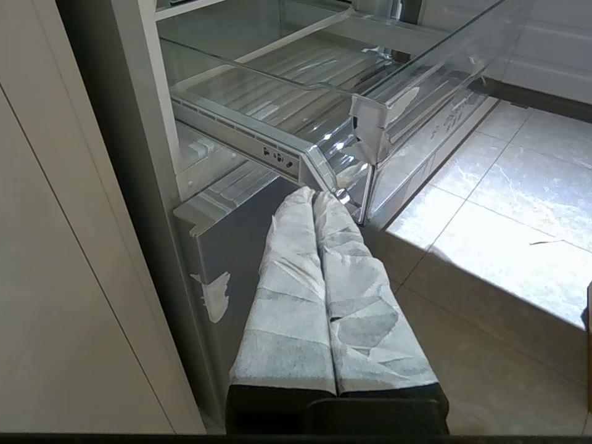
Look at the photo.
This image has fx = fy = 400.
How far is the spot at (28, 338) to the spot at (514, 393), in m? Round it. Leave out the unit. 1.21
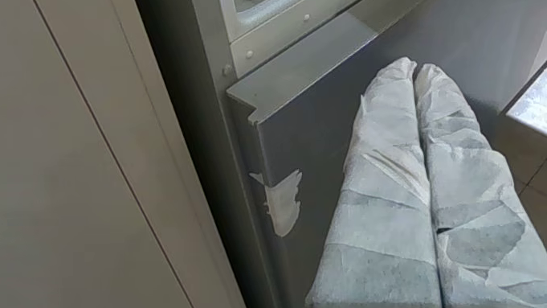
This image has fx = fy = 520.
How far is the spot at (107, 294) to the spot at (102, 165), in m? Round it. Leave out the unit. 0.17
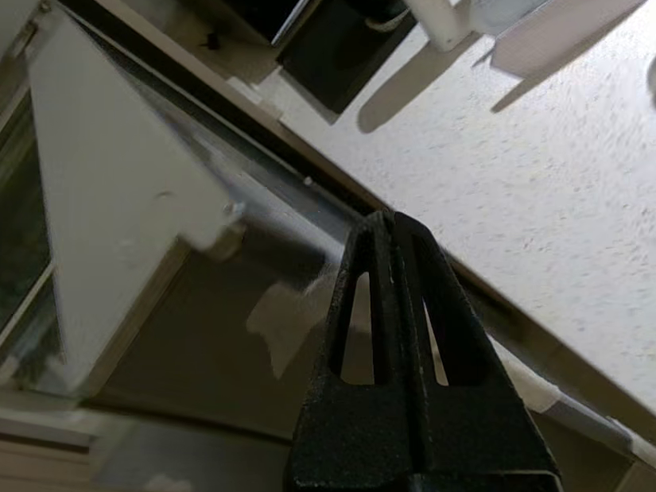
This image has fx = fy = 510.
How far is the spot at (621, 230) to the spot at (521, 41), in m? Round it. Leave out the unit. 0.21
